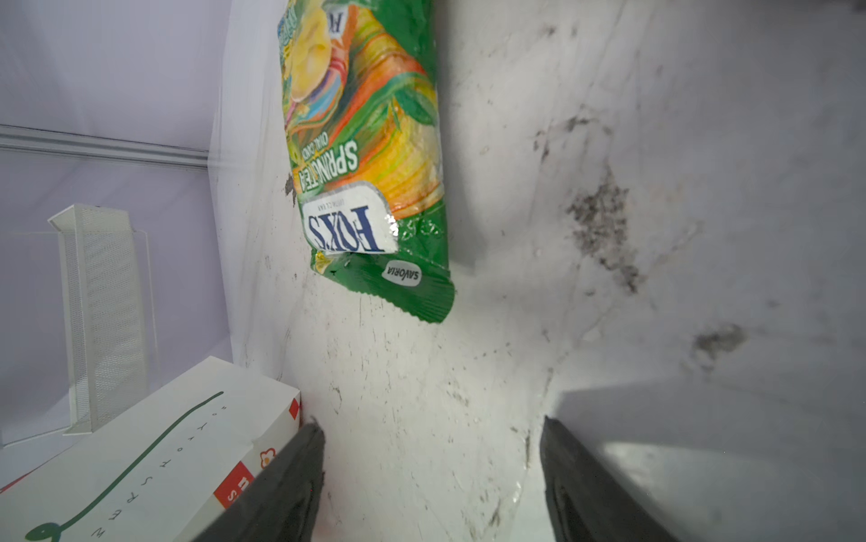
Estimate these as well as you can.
1. What forward distance along the approach axis separates the fingertips from the green packet at (x=356, y=48)? Reply in plain English.
Around 2.8 inches forward.
2. Does the hand's line of travel pass the green packet at (x=356, y=48) at a distance of 2 inches or less? Yes or no?
no
